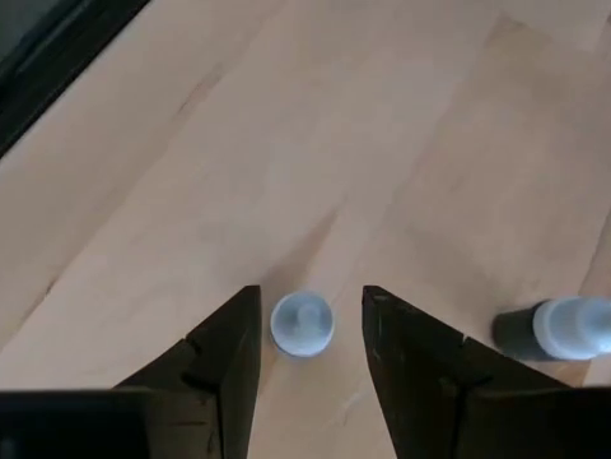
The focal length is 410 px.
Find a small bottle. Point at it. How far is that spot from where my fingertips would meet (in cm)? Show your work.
Where the fingertips would meet: at (317, 300), depth ≈ 10.9 cm
Small bottle: at (570, 329), depth ≈ 11.4 cm
Ahead = object depth - fingertip depth = 11.4 - 10.9 = 0.5 cm
Right of the fingertips ≈ 7.1 cm
Down from the fingertips ≈ 0.9 cm
Distance = sqrt(ahead^2 + right^2 + down^2) = sqrt(0.5^2 + 7.1^2 + 0.9^2) = 7.2 cm
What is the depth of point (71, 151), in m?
0.163
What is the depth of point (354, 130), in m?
0.169
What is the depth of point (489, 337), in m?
0.145
